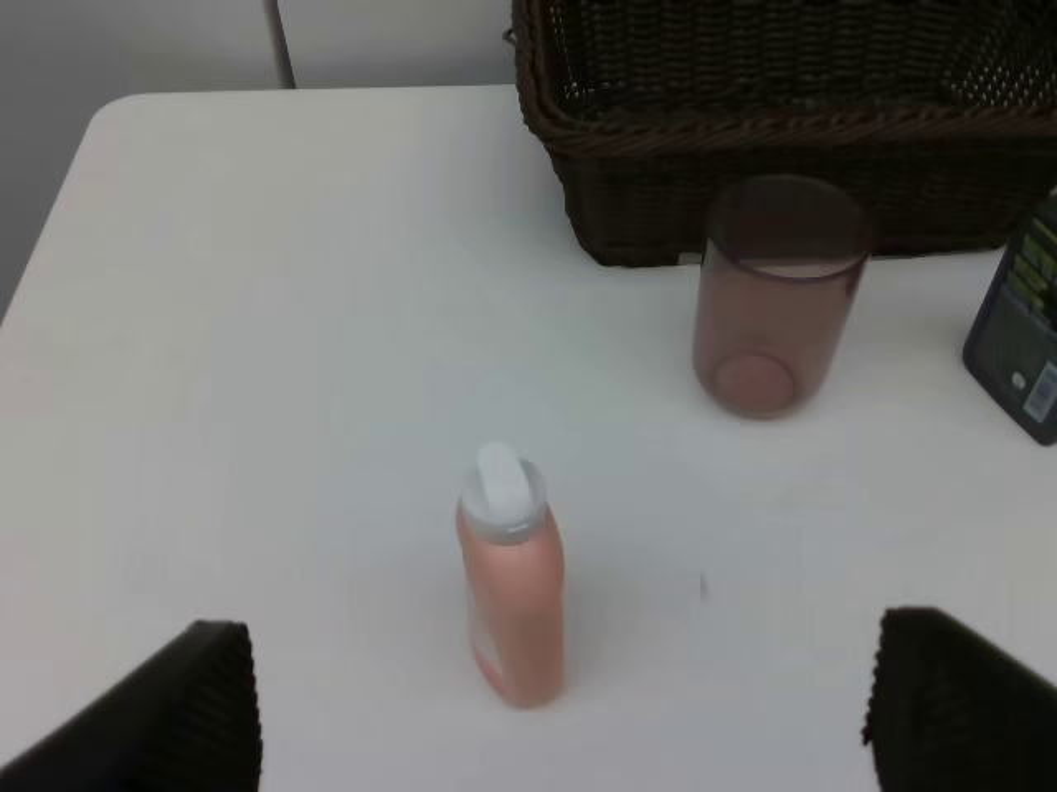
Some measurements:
Which way should the wrist camera pan, right or left, to push the dark basket at (849, 122) out of the image soonest?
Answer: Left
If you swept your gaze across the photo from one side edge to the other, which edge, left or right, should you start from to reach the dark basket at (849, 122) as late as possible?
Answer: Left
